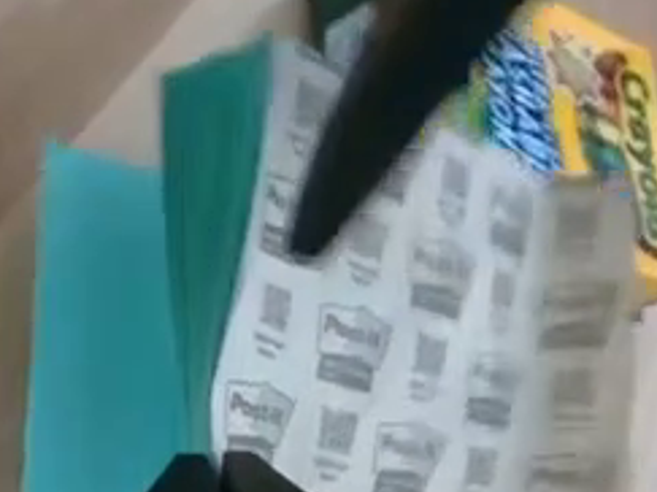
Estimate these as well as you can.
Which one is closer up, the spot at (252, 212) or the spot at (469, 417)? The spot at (252, 212)
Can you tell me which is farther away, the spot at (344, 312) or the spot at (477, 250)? The spot at (477, 250)
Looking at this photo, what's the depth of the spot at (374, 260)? About 13.8 cm
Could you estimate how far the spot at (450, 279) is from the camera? About 14.9 cm
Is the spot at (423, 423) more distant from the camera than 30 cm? No
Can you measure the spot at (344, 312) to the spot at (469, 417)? About 3.0 cm
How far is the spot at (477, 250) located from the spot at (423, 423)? About 3.1 cm
